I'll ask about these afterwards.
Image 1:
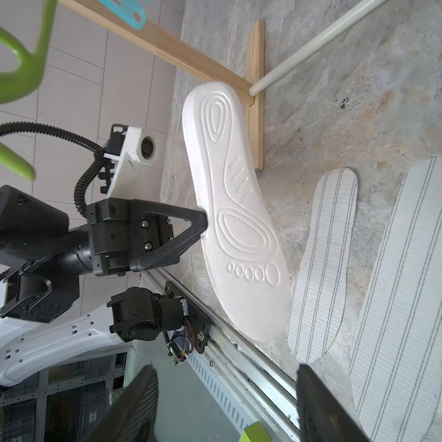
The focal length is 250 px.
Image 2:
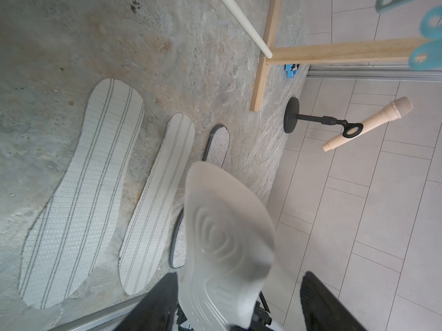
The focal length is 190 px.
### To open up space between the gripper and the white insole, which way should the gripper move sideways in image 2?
right

